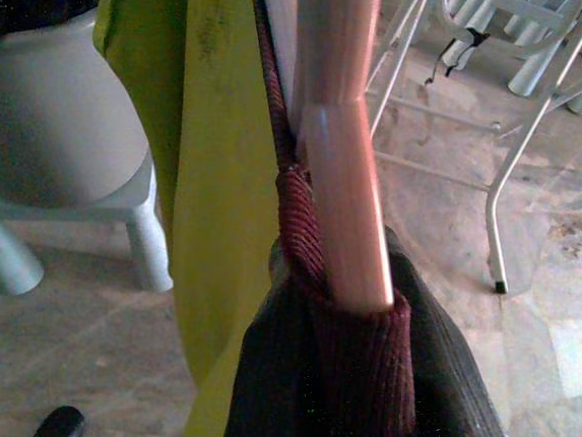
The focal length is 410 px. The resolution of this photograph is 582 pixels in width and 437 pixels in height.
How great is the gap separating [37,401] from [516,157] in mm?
1076

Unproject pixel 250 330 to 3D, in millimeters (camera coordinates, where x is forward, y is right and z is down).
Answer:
(65, -6, 18)

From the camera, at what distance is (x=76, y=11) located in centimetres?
38.2

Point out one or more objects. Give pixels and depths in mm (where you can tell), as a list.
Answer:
- dark red ribbed collar (354, 376): 56 mm
- pinkish hanger bar (339, 123)

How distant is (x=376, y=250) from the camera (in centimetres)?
5.6

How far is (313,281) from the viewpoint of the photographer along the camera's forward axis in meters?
0.061

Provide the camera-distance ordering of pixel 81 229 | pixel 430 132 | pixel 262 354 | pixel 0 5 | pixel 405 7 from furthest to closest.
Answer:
1. pixel 430 132
2. pixel 81 229
3. pixel 405 7
4. pixel 0 5
5. pixel 262 354

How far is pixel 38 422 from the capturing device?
28.70 inches

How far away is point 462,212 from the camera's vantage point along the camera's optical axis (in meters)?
1.081

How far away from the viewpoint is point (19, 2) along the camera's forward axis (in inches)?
13.93

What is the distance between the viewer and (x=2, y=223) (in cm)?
71.4

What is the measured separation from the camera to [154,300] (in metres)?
0.866

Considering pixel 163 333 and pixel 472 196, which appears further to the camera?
pixel 472 196

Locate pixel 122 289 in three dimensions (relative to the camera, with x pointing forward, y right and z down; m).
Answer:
(0.869, -0.353, 0.148)

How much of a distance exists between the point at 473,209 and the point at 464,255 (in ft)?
0.505

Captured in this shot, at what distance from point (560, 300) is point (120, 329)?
1024 mm

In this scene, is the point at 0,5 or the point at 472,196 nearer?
the point at 0,5

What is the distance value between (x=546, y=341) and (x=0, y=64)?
1.110 meters
